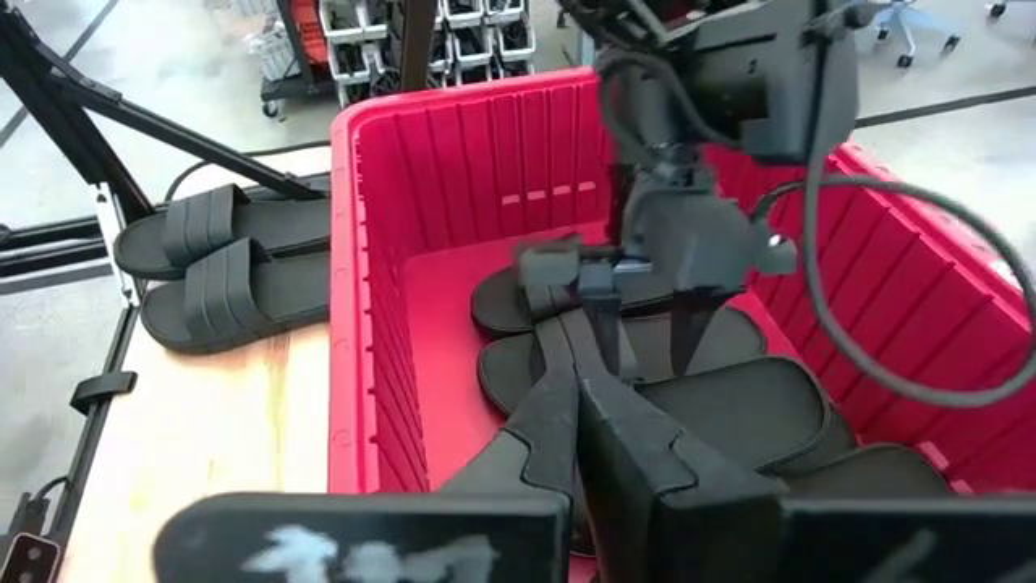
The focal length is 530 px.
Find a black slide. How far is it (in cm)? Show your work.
Position in the image: (250, 297)
Edge pixels: (224, 248), (251, 340)
Size in the image = √((251 - 224)² + (340 - 248)²) = 96 px
Real size ≈ 11.0 cm
Distance = focal length · real size / size in the image = 530 · 11.0 / 96 = 60.7 cm
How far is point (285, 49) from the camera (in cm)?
265.7
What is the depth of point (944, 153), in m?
2.136
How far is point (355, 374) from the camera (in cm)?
31.0
